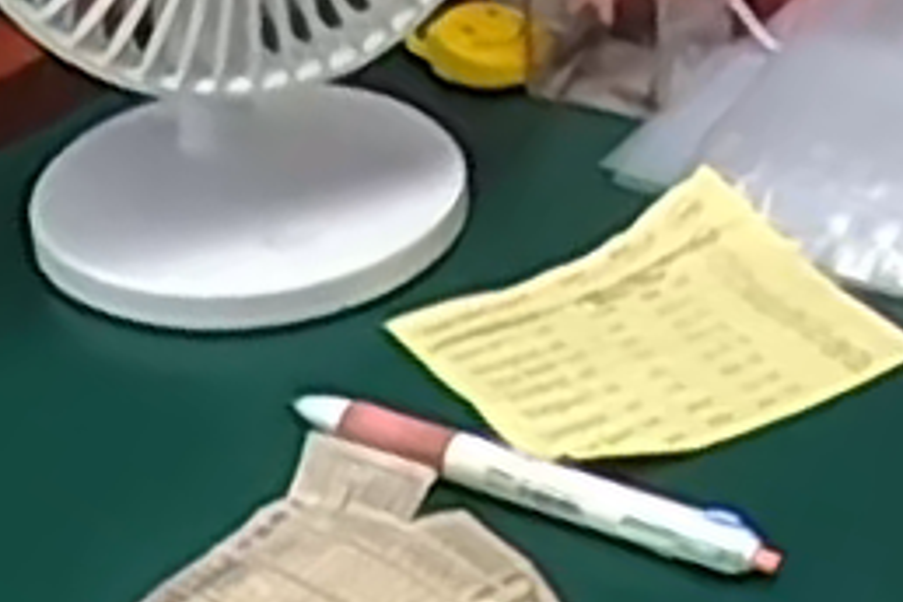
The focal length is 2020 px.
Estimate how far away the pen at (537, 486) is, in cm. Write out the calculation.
Edges: (295, 412), (782, 563)
True size across the view ≈ 13.1 cm
Apparent size = √((782 - 295)² + (563 - 412)²) = 510 px
Distance from the camera = focal length · true size / apparent size = 2020 · 13.1 / 510 = 51.9 cm
